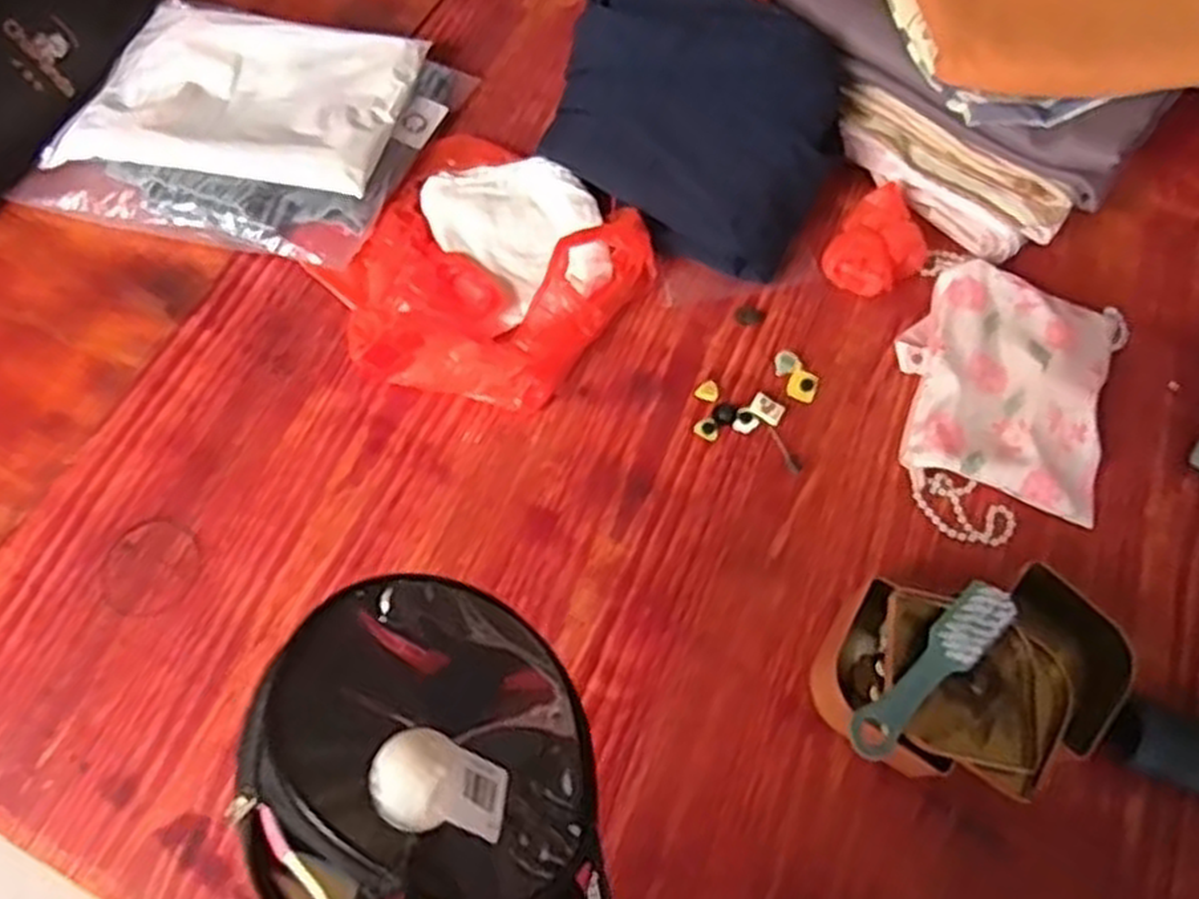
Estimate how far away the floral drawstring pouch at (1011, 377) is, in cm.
76.4
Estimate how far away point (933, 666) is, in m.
0.59
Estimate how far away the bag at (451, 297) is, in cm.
80.4
